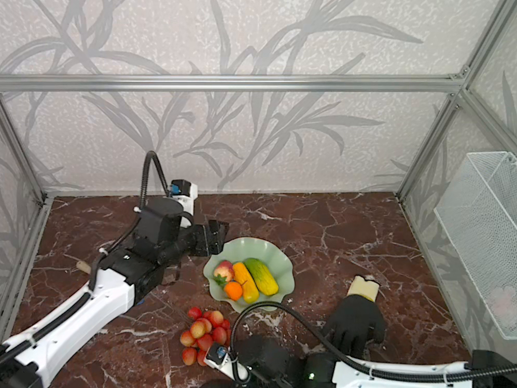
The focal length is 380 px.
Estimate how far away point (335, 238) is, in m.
1.132
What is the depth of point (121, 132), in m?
1.094
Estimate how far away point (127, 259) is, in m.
0.599
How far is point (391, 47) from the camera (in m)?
0.922
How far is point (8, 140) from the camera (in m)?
1.066
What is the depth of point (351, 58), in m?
0.943
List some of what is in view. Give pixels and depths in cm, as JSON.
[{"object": "orange tangerine", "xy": [233, 290], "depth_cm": 97.5}, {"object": "pink object in basket", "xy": [505, 305], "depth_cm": 74.8}]
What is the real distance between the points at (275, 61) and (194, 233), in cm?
51.3
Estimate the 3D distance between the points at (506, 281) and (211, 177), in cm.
79.9
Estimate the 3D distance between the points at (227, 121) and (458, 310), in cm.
81.2
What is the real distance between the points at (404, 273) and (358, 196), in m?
0.300
